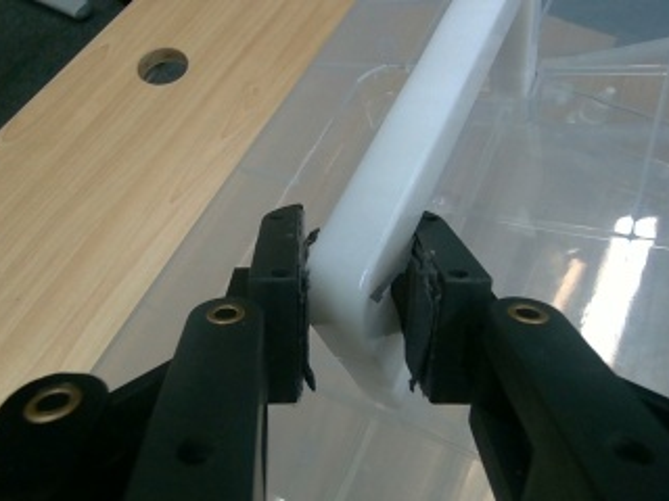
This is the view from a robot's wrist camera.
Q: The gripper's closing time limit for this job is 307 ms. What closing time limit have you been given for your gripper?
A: 307 ms
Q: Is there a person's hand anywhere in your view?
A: No, there isn't.
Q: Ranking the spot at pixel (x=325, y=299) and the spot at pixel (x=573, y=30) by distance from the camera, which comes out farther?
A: spot at pixel (x=573, y=30)
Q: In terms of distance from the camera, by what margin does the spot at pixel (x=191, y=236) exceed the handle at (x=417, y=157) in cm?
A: 25.2
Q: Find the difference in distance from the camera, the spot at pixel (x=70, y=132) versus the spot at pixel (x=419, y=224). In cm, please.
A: 29.0
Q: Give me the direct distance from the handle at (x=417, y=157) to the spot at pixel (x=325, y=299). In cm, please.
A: 4.0
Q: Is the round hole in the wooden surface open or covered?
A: Open
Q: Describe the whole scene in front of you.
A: Two black gripper fingers are on either side of a thick white bar that runs away from the camera. Beneath it is a clear plastic surface with shiny reflections, and to the left is a light wood-grain tabletop with a round hole in it. A bit of dark floor shows in the top left corner.
